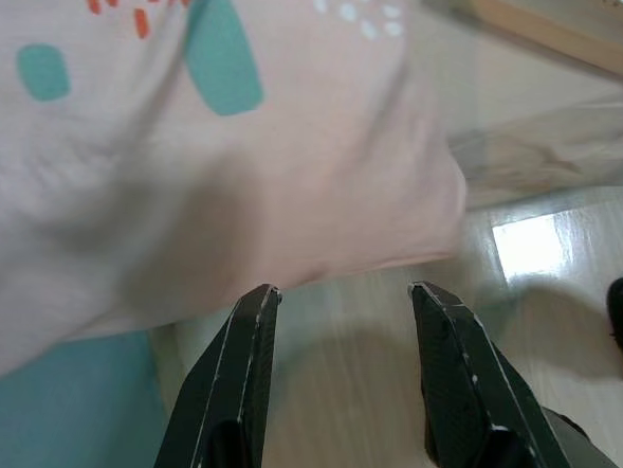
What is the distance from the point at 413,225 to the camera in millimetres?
203

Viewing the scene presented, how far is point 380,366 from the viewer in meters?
0.646

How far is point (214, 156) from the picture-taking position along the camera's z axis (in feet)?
0.496

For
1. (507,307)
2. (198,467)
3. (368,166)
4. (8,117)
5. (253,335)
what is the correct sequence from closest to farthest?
(198,467) < (253,335) < (8,117) < (368,166) < (507,307)

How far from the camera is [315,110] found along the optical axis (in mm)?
157

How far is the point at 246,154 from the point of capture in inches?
6.08

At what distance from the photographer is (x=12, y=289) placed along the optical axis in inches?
6.14

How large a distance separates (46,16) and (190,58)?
0.043 meters

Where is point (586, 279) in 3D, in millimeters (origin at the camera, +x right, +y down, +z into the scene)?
(398, 65, 614)

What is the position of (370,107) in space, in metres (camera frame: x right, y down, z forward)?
(0.023, -0.049, 0.164)

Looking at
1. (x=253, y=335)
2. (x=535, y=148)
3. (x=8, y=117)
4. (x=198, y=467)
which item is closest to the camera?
(x=198, y=467)

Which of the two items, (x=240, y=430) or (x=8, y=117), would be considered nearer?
(x=240, y=430)

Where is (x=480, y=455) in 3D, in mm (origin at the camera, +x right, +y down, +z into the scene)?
(27, 35, 68)

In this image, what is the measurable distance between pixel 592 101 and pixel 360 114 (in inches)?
5.74

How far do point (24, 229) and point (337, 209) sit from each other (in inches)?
4.43

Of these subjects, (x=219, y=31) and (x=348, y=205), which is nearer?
(x=219, y=31)

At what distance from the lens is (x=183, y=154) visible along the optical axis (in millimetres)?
147

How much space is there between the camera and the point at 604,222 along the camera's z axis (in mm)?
615

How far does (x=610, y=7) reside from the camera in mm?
188

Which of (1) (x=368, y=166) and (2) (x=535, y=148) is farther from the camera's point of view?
(2) (x=535, y=148)

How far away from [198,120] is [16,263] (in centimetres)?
8.1

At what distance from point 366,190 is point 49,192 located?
0.115m
